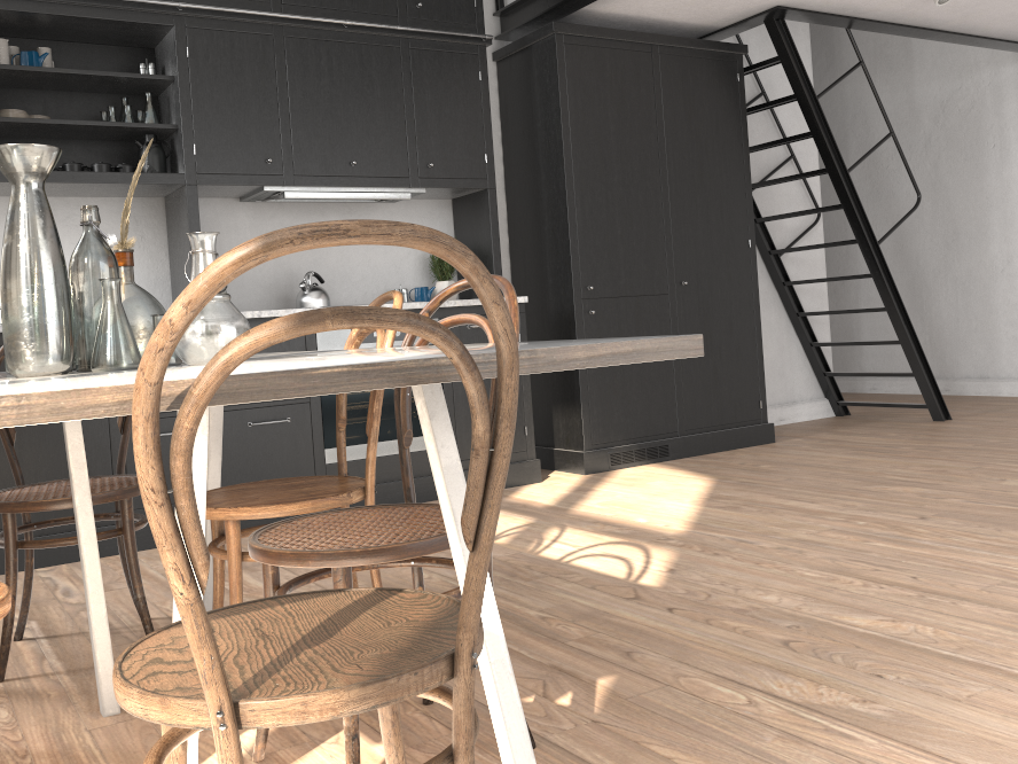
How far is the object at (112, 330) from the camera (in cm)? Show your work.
Edges: (115, 278), (115, 371)
Physical span: about 15.9 cm
Span in the image = 371 - 278 = 93 px
Focal length: about 1020 px
Distance = focal length * physical span / span in the image = 1020 * 15.9 / 93 = 174.4 cm
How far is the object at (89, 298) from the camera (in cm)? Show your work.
Edges: (82, 206), (89, 370)
Physical span: about 30.1 cm
Span in the image = sqrt((89 - 82)^2 + (370 - 206)^2) = 164 px
Distance = focal length * physical span / span in the image = 1020 * 30.1 / 164 = 187.2 cm
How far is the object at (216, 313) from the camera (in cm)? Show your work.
Edges: (215, 232), (200, 364)
Physical span: about 22.3 cm
Span in the image = sqrt((215 - 200)^2 + (364 - 232)^2) = 133 px
Distance = focal length * physical span / span in the image = 1020 * 22.3 / 133 = 171.0 cm
